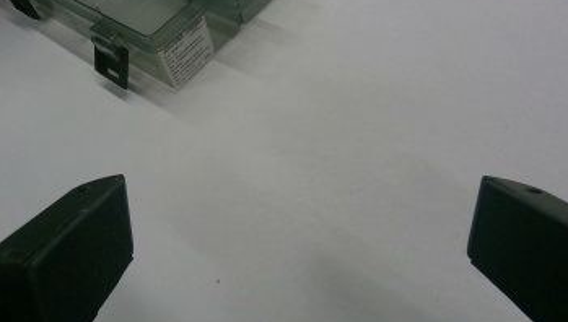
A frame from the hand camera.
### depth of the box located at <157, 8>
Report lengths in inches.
I'd say 8.9 inches.

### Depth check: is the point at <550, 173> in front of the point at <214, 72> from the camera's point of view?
Yes

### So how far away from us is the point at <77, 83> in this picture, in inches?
It's about 8.8 inches away.

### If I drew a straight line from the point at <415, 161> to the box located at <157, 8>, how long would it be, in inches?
Close to 7.2 inches.

